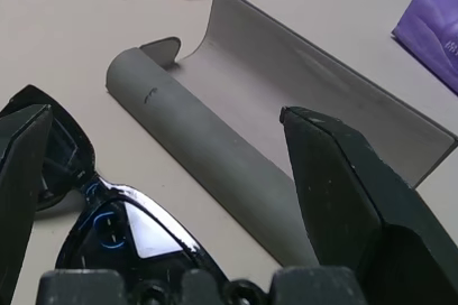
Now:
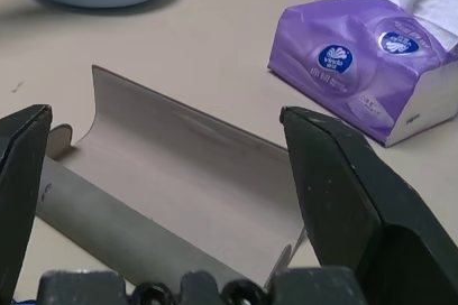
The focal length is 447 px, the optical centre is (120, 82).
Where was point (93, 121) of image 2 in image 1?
[201, 41]
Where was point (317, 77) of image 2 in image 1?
[451, 53]
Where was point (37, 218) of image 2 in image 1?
[134, 118]
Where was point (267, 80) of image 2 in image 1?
[390, 46]
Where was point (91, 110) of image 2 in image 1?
[202, 29]
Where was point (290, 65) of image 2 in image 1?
[421, 34]
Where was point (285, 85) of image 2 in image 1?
[408, 56]
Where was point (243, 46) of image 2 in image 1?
[367, 5]
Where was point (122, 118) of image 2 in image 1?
[233, 45]
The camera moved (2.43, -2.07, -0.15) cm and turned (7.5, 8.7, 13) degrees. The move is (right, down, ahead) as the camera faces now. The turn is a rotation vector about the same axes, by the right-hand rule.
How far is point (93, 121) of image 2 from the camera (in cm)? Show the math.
Same point in image 1: (201, 41)
Lens distortion: small
Without the rotation = (201, 41) rotated by (-7.5, -8.7, -13) degrees = (128, 90)
Disparity in x = 128 - 93 = 35 px
Pixels from centre = 128 - 120 = 8 px
Depth = (focal length * move right - pixels from centre * move ahead) / disparity = (447 * 2.43 - 8 * (-0.15)) / 35 = (1086.21 - (-1.2)) / 35 = 1087.41 / 35 = 31.1 cm
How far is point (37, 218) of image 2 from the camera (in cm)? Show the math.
Same point in image 1: (134, 118)
Lens distortion: small
Without the rotation = (134, 118) rotated by (-7.5, -8.7, -13) degrees = (81, 181)
Disparity in x = 81 - 37 = 44 px
Pixels from centre = 81 - 120 = -39 px
Depth = (focal length * move right - pixels from centre * move ahead) / disparity = (447 * 2.43 - (-39) * (-0.15)) / 44 = (1086.21 - 5.85) / 44 = 1080.36 / 44 = 24.6 cm
